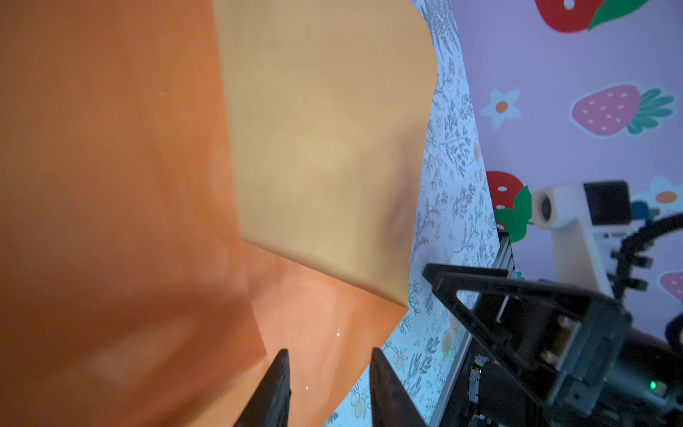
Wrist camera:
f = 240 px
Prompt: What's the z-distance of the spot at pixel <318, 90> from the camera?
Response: about 6.8 inches

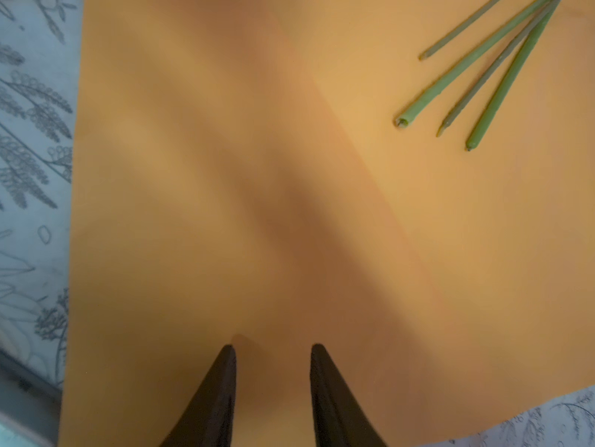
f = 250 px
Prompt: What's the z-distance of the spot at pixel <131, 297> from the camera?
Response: about 3.3 inches

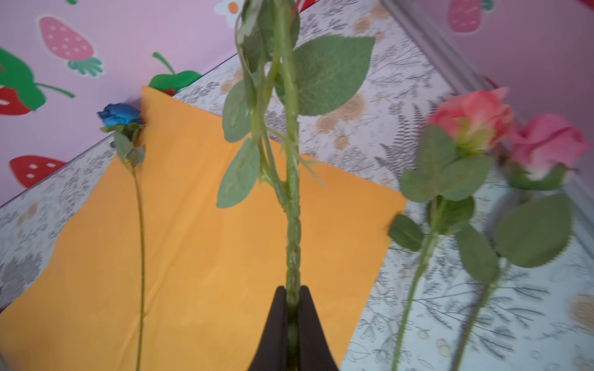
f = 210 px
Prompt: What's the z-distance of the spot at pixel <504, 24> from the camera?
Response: about 9.3 inches

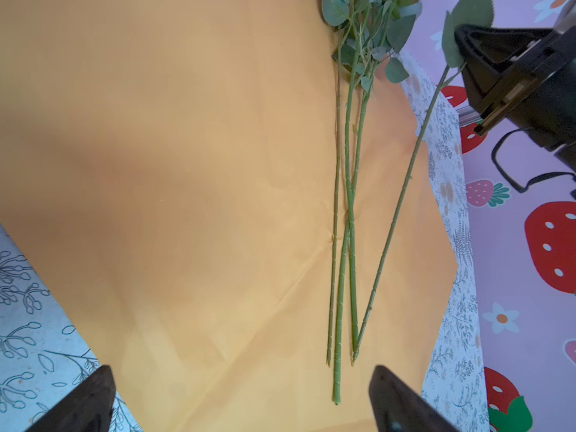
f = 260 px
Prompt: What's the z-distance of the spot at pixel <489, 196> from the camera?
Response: about 29.1 inches

